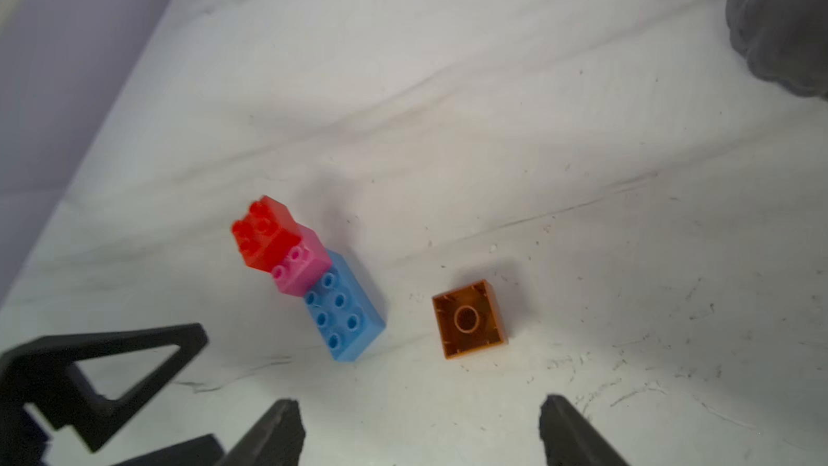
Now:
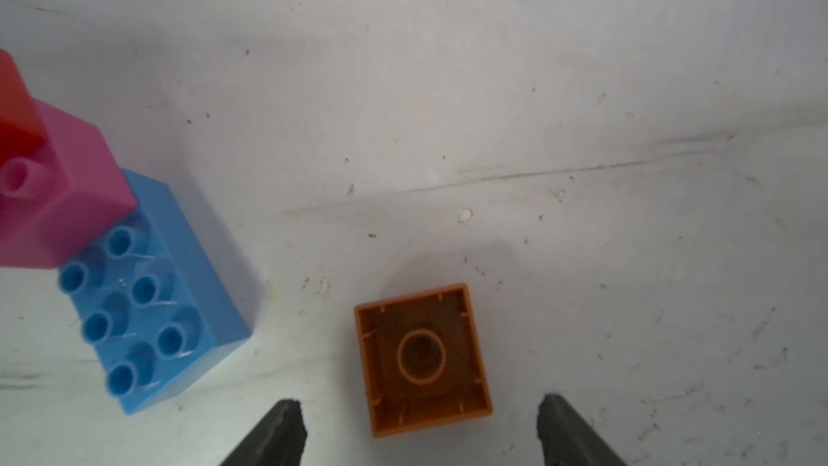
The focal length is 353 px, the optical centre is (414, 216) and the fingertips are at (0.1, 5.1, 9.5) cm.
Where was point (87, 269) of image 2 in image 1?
[316, 294]
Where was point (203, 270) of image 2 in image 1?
[361, 293]
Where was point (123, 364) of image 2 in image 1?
[333, 334]
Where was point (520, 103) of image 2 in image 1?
[518, 180]
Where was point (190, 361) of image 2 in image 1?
[360, 332]
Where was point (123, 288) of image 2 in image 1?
[331, 301]
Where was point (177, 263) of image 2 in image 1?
[351, 288]
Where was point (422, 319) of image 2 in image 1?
[466, 301]
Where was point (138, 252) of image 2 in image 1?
[335, 284]
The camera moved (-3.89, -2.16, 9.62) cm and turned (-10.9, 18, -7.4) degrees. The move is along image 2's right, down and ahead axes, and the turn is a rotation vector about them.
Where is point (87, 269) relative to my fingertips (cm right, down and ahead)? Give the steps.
Match in image 1: (316, 294)
Lens distortion: small
Without the rotation = (316, 294) rotated by (10.9, -18, 7.4) degrees = (178, 209)
Shift in x = 178 - 87 = 91 px
Pixels from centre = 178 - 414 = -236 px
Depth = (focal length * move right - pixels from centre * move ahead) / shift = (353 * (-3.89) - (-236) * 9.62) / 91 = (-1373.17 - (-2270.32)) / 91 = 897.15 / 91 = 9.9 cm
Right of the camera = (x - centre x) * depth / focal length = (87 - 414) * 9.9 / 353 = -9.2 cm
Down from the camera = (y - centre y) * depth / focal length = (269 - 216) * 9.9 / 353 = 1.5 cm
Offset = (right, down, depth) - fingertips = (-9.2, 1.5, 9.9) - (0.1, 5.1, 9.5) = (-9.3, -3.6, 0.4) cm
Would the fingertips close on that exact spot? no
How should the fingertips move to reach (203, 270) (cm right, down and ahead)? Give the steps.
Match in image 1: (361, 293)
Lens distortion: small, but non-square pixels can throw off triangulation
Estimated depth: about 11.7 cm
Right of the camera = (x - centre x) * depth / focal length = (203 - 414) * 11.7 / 353 = -7.0 cm
Down from the camera = (y - centre y) * depth / focal length = (270 - 216) * 11.7 / 353 = 1.8 cm
Offset = (right, down, depth) - fingertips = (-7.0, 1.8, 11.7) - (0.1, 5.1, 9.5) = (-7.1, -3.3, 2.2) cm
Would the fingertips close on that exact spot? no
